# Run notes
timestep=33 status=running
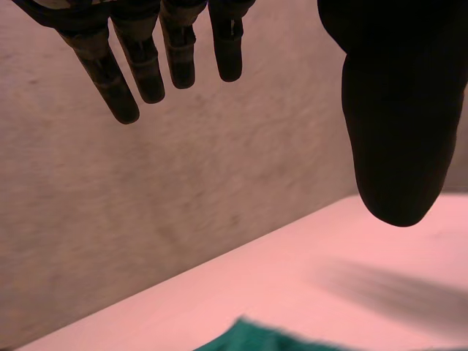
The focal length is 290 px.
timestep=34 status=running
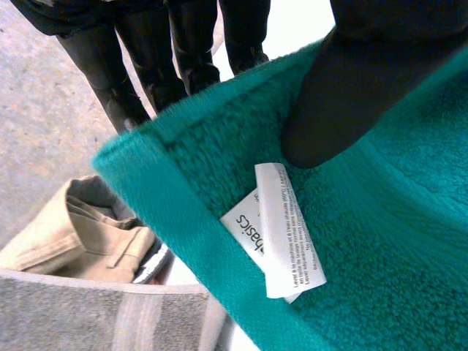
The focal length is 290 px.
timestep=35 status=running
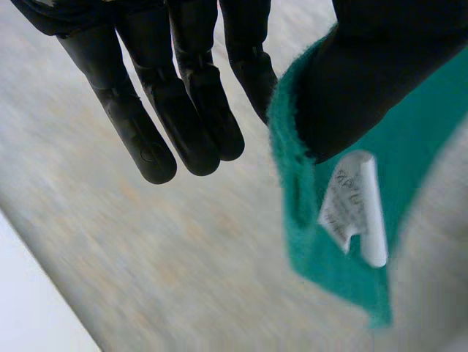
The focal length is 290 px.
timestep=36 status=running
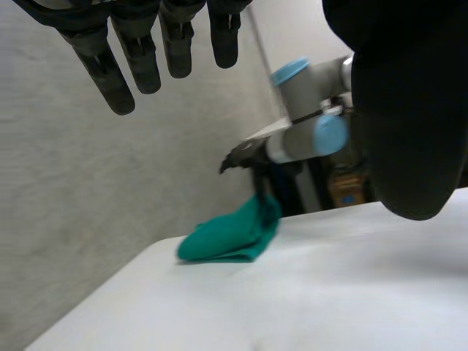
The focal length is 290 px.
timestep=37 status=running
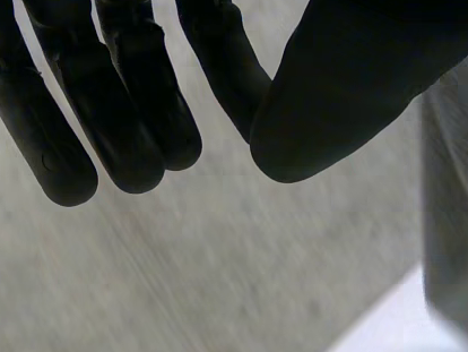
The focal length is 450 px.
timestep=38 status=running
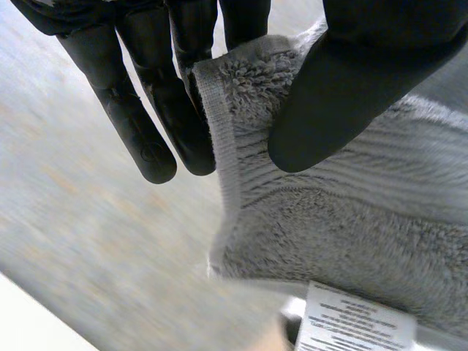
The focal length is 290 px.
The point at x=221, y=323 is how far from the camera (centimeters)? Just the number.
66.2

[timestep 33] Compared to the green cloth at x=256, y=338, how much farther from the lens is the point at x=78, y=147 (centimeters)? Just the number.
24.3

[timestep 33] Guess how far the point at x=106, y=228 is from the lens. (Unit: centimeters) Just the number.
62.0

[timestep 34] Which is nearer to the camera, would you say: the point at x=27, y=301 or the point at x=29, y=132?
point at x=27, y=301

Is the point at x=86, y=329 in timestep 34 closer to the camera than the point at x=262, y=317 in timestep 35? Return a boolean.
true

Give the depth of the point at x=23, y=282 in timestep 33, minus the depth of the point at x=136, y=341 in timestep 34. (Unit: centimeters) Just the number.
32.5

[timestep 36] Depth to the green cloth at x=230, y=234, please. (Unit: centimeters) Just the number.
60.5

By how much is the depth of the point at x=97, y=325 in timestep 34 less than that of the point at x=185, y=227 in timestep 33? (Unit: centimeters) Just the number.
46.4

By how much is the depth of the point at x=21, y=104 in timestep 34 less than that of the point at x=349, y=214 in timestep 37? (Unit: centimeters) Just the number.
36.5

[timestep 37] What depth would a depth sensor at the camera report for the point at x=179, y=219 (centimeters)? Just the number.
74.5

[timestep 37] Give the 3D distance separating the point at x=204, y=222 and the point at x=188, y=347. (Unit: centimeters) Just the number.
20.6

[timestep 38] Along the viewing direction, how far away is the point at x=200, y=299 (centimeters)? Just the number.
66.1

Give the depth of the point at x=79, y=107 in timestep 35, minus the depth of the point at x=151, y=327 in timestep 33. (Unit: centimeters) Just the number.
14.5

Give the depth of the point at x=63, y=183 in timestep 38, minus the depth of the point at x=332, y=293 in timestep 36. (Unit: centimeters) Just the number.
23.5

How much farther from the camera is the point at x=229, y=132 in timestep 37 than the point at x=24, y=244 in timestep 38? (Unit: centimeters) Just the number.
21.0

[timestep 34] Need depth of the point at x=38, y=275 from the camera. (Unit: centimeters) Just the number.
26.0

